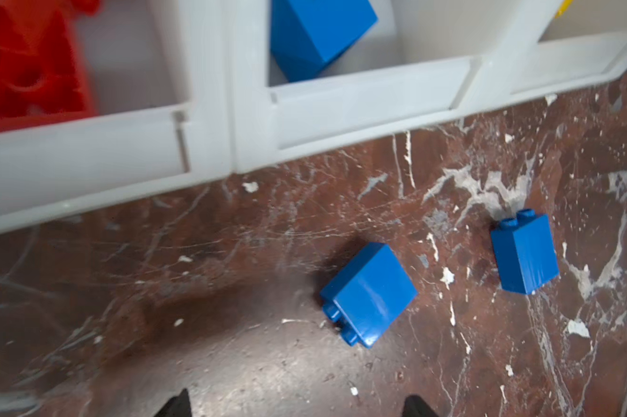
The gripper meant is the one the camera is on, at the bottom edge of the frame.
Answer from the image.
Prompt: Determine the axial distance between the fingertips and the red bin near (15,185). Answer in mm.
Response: Looks like 21 mm.

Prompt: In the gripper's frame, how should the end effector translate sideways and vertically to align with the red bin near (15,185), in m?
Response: It's 0.076 m left and 0.060 m up in the gripper's frame.

